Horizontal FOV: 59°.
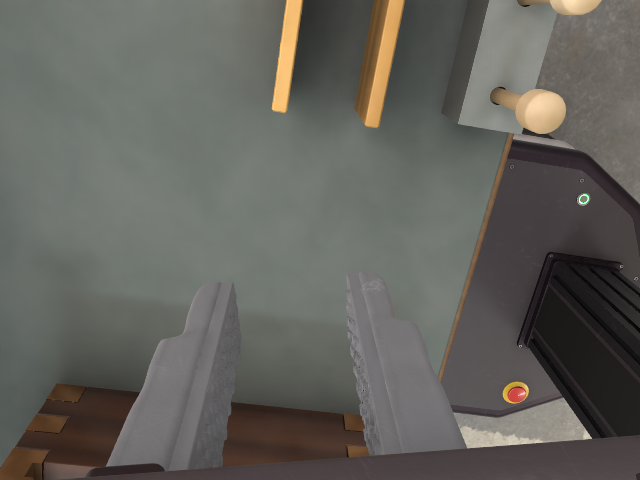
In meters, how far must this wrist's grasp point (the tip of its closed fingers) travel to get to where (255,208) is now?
0.121

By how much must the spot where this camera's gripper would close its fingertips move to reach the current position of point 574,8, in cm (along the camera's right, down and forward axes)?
(8.7, -9.2, 1.2)

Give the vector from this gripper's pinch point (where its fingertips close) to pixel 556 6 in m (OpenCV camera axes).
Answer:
(0.084, -0.095, 0.018)

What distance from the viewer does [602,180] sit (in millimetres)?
884

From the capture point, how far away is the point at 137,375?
309 mm

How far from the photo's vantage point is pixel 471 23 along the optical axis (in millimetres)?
235

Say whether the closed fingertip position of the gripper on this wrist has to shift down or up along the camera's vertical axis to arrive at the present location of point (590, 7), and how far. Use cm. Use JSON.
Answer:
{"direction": "up", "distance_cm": 9.2}

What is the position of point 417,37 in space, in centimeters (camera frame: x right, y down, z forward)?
(4.3, -9.0, 25.0)

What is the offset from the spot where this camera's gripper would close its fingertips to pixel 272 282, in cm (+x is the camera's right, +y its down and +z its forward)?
(-1.7, 0.2, 12.9)

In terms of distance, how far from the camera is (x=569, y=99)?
109.5 cm

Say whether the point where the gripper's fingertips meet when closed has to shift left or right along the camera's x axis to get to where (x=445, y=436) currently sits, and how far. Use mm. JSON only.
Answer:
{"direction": "right", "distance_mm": 29}

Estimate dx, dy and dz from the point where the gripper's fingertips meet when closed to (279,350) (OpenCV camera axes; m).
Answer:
(-0.014, 0.041, 0.144)

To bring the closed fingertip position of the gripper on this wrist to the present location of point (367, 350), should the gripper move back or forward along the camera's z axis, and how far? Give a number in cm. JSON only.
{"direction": "back", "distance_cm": 4.1}

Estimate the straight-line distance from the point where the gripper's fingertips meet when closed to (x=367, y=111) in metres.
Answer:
0.090

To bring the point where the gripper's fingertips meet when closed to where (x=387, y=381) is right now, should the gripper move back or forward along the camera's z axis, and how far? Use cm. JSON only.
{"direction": "back", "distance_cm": 5.3}

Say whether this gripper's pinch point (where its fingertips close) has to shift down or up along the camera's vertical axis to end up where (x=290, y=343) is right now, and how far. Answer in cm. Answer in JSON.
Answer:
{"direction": "down", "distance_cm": 3.7}

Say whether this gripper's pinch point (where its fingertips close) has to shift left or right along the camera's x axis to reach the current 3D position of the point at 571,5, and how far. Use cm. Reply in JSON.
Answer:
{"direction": "right", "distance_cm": 8.6}
